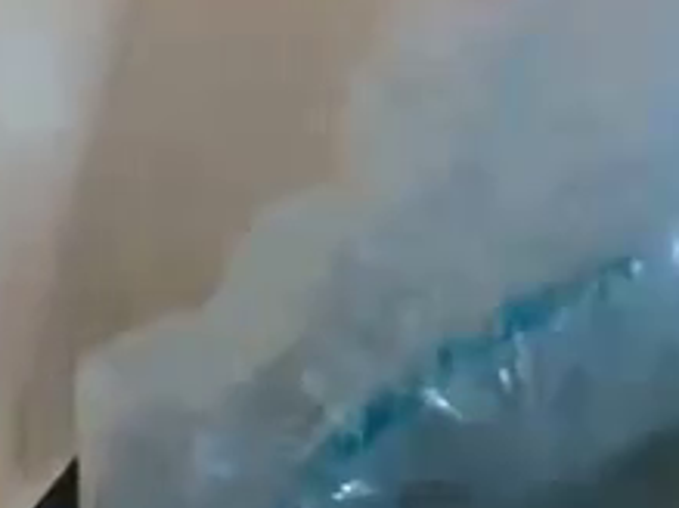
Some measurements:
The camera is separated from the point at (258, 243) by 150 millimeters.
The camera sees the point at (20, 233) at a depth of 144 millimeters.
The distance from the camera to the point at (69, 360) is 147 millimeters.
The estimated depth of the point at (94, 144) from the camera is 146 millimeters.
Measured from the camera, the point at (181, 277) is 150 millimeters away.
